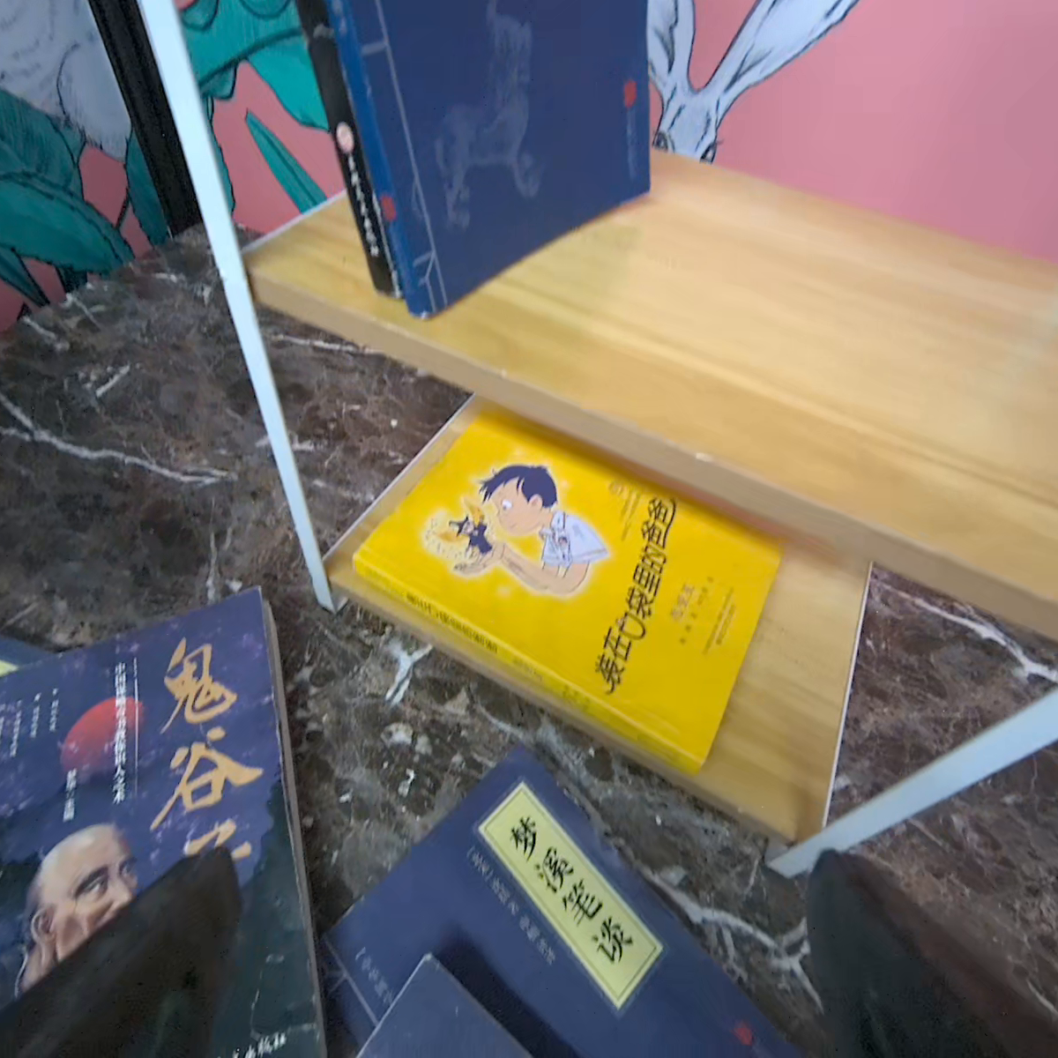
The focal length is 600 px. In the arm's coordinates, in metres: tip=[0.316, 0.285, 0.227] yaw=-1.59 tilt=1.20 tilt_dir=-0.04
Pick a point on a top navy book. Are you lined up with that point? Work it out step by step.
Top navy book: pixel (498, 93)
Spot straight below the gripper: (489, 1024)
Offset right in the image ≈ -0.005 m
Offset up in the image ≈ 0.196 m
Image right, in the arm's axes = (cos(yaw), sin(yaw)) = (cos(-1.59), sin(-1.59)) = (-0.019, -1.000)
Image up, in the arm's axes = (-sin(yaw), cos(yaw)) = (1.000, -0.019)
Move = offset right × image right + offset up × image up = -0.005 × (-0.019, -1.000) + 0.196 × (1.000, -0.019) = (0.196, 0.001) m
Target = tip + move = (0.316, 0.285) + (0.196, 0.001) = (0.512, 0.286) m
Length of the move = √(0.196² + 0.001²) = 0.196 m
Lined up (within 0.02 m)? 0.196 ≥ 0.02, so no
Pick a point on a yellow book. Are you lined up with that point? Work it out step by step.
Yellow book: pixel (609, 589)
Spot straight below the gripper: (489, 1024)
Offset right in the image ≈ 0.064 m
Offset up in the image ≈ 0.177 m
Image right, in the arm's axes = (cos(yaw), sin(yaw)) = (cos(-1.59), sin(-1.59)) = (-0.019, -1.000)
Image up, in the arm's axes = (-sin(yaw), cos(yaw)) = (1.000, -0.019)
Move = offset right × image right + offset up × image up = 0.064 × (-0.019, -1.000) + 0.177 × (1.000, -0.019) = (0.176, -0.067) m
Target = tip + move = (0.316, 0.285) + (0.176, -0.067) = (0.492, 0.218) m
Length of the move = √(0.176² + (-0.067)²) = 0.188 m
Lined up (within 0.02 m)? 0.188 ≥ 0.02, so no
